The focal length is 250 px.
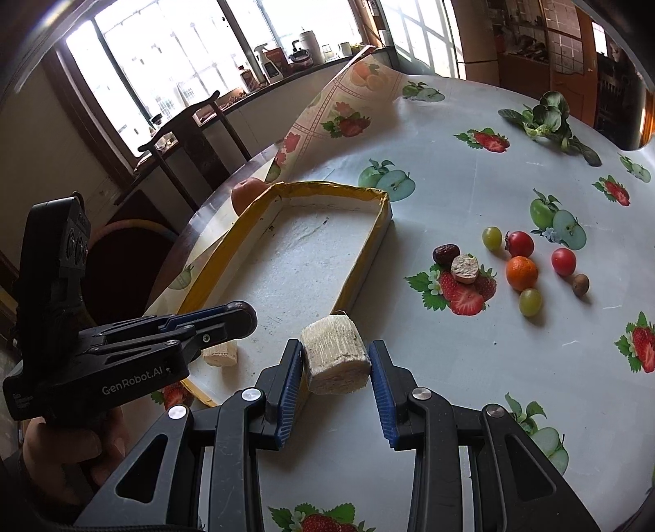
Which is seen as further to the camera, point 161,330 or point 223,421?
point 161,330

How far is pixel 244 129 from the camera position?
107.5cm

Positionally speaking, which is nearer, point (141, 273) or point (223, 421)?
point (223, 421)

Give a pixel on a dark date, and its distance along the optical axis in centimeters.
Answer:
[446,254], 23.8 centimeters

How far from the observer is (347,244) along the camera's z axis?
0.30m

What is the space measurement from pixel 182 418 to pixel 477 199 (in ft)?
1.15

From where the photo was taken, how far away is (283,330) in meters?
0.26

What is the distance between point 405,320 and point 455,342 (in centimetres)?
5.2

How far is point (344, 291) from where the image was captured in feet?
0.72

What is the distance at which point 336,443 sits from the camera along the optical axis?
0.18 metres

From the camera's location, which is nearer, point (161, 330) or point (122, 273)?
point (161, 330)

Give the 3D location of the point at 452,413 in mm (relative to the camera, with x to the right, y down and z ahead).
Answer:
(38, 42, 67)

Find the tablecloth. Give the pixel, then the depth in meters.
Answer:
(450, 172), 0.304 meters

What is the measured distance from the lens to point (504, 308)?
202 mm

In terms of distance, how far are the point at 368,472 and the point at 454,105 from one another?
559 mm

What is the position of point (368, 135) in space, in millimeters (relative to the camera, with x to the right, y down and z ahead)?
(61, -260, 393)

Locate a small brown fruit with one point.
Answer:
(580, 282)

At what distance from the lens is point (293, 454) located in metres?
0.18

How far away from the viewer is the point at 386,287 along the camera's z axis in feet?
0.84

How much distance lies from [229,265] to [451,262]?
28.0 cm
